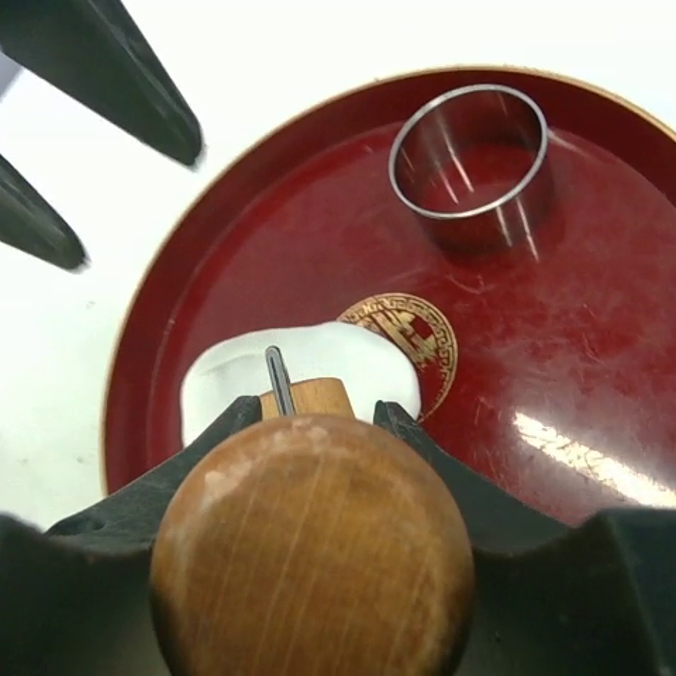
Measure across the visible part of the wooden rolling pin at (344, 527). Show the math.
Actual span ≈ 3.4 cm
Edges: (161, 527), (464, 527)
Apparent span = 464 − 161 = 303 px
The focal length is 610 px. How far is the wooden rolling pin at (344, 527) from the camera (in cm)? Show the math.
Distance = focal length × actual span ÷ apparent span = 610 × 3.4 ÷ 303 = 6.8 cm
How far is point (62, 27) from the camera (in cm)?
14.8
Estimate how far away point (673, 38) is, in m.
0.290
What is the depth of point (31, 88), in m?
0.559
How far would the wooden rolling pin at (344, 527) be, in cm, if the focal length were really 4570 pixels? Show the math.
Distance = focal length × actual span ÷ apparent span = 4570 × 3.4 ÷ 303 = 51.3 cm
